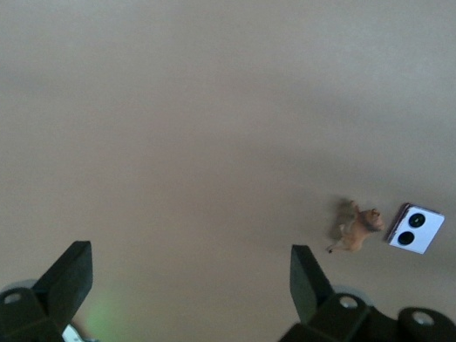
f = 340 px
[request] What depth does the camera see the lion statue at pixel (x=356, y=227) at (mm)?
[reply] Its depth is about 578 mm.
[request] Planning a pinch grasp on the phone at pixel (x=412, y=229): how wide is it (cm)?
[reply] 8 cm
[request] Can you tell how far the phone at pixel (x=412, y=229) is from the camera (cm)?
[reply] Close to 62 cm.
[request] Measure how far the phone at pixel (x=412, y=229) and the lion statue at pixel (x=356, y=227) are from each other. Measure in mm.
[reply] Around 128 mm.
